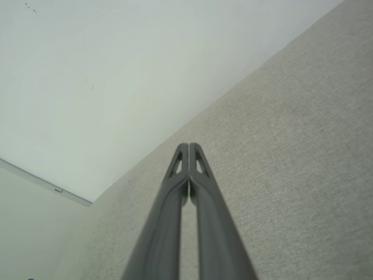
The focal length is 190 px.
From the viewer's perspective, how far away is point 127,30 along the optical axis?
1.747 feet

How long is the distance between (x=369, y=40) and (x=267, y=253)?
28.0cm

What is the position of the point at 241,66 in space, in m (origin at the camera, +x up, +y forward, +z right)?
(0.224, 0.569, 0.165)

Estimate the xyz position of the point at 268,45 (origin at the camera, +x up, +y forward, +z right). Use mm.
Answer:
(270, 530, 234)

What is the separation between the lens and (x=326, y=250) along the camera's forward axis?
143mm

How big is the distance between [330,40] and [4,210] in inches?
51.53

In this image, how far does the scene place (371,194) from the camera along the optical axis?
0.141m

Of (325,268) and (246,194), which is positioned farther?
(246,194)

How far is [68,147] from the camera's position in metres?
0.823

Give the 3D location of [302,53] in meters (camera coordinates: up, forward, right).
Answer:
(0.145, 0.310, 0.194)

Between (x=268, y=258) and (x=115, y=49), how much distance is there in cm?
62.1

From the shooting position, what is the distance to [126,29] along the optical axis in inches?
20.88

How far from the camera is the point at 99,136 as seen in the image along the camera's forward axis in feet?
2.532

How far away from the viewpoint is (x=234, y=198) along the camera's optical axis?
0.229 metres

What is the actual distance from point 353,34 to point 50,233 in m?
1.296

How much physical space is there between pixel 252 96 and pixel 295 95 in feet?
0.292

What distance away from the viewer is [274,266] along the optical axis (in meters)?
0.162

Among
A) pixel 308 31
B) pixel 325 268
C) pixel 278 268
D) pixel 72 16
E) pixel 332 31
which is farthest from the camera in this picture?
pixel 72 16

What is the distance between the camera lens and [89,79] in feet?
2.061

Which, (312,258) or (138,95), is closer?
(312,258)

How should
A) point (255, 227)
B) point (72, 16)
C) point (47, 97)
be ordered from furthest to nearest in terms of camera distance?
point (47, 97)
point (72, 16)
point (255, 227)

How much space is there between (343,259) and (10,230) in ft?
3.983

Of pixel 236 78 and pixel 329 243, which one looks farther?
pixel 236 78
